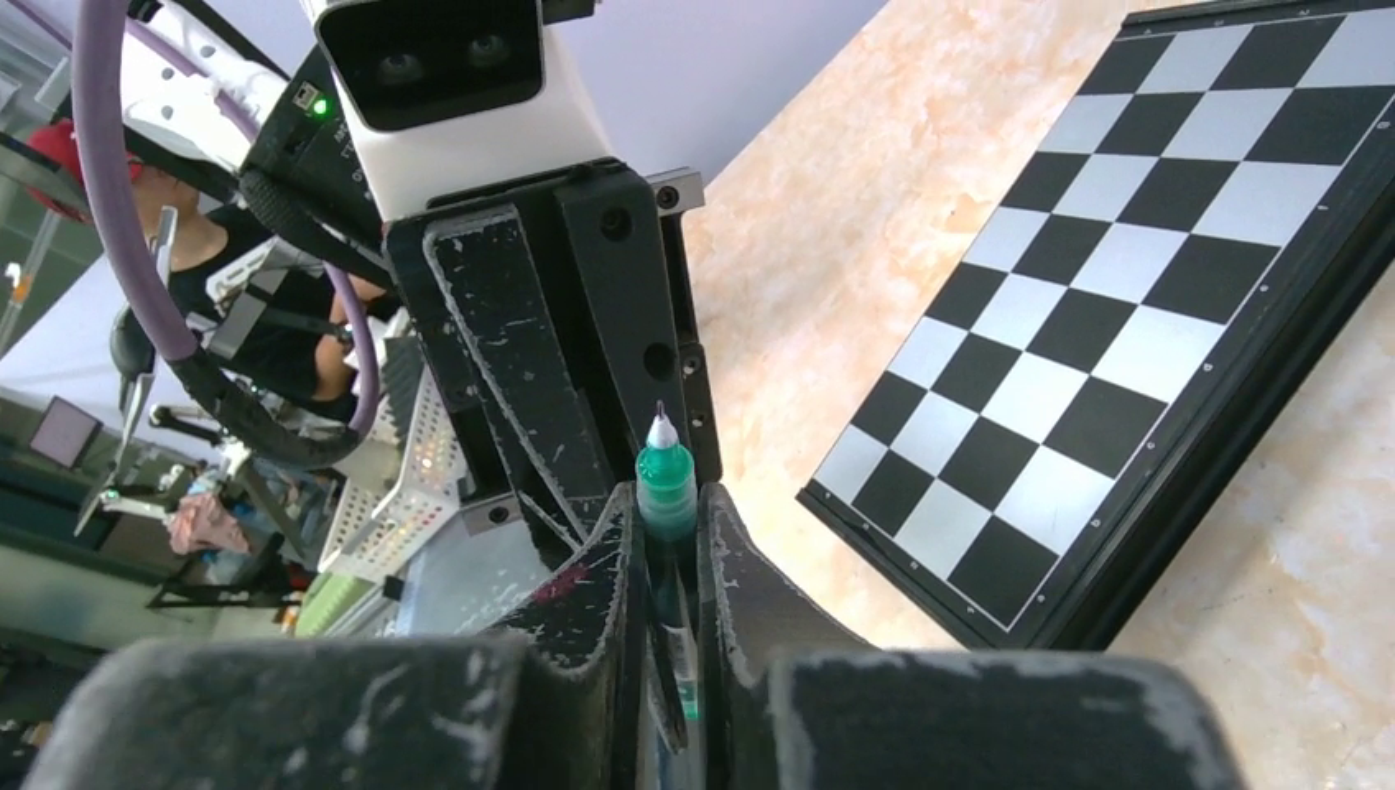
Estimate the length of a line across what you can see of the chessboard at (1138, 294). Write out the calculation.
Actual size: about 16.4 cm
Endpoints: (1002, 199), (1287, 398)
Size in the image = sqrt((1287 - 1002)^2 + (398 - 199)^2) = 348 px
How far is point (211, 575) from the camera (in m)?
3.335
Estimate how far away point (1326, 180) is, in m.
0.263
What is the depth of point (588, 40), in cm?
72.0
